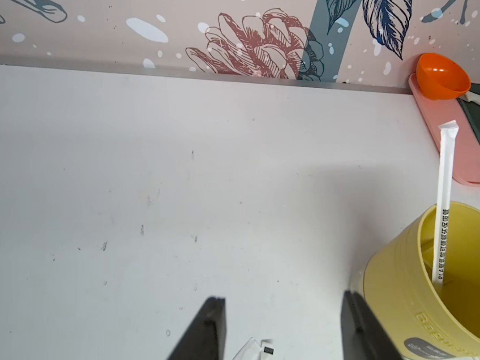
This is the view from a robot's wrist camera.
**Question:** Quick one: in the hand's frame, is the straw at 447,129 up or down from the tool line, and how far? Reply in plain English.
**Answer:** In the gripper's own frame, the vertical correction needed to align with the straw at 447,129 is 0.021 m down.

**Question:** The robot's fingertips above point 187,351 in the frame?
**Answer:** Yes.

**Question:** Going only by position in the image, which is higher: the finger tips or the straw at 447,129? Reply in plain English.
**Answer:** The straw at 447,129 is higher in the image.

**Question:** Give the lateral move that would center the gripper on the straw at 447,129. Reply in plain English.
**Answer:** To be in line with the straw at 447,129, the fingertips should slide 0.135 m to the right.

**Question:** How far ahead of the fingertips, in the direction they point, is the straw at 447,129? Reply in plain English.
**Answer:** The axial distance from the jaws to the straw at 447,129 is 0.164 m.

